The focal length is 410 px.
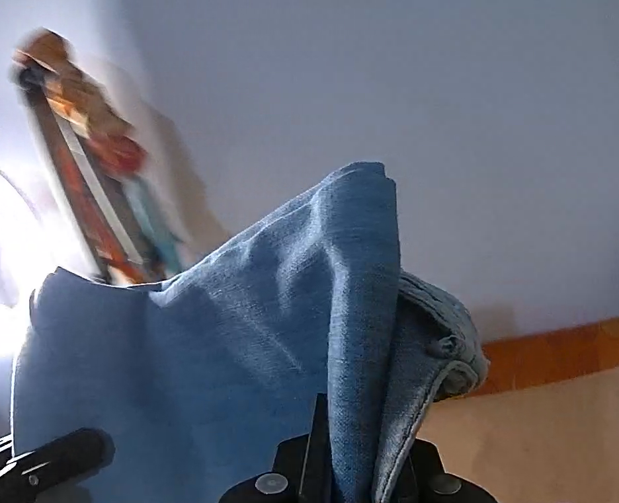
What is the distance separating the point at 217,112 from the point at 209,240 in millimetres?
148

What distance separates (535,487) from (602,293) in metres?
0.24

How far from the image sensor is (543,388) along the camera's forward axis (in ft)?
1.19

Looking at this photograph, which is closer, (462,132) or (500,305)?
(462,132)

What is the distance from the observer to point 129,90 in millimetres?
377

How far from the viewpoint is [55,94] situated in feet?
0.95

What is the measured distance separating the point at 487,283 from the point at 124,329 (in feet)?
1.21

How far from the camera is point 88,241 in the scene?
1.245 feet

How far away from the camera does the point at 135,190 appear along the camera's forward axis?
1.167ft

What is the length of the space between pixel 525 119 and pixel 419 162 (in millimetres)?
109

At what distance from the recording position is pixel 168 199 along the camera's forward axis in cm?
43.8

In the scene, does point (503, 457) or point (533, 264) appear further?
point (533, 264)

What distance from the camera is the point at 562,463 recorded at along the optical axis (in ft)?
0.93

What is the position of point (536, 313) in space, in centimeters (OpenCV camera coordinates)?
(26.2, 6.8, 41.9)

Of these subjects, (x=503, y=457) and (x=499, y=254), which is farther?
(x=499, y=254)

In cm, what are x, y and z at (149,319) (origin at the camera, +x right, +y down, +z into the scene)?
(-7.3, 2.9, 17.4)

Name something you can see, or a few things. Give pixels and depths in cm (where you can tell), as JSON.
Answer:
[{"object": "stitched hem", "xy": [444, 329]}, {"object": "sheet", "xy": [159, 369], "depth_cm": 16.4}]

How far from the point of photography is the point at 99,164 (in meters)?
0.33
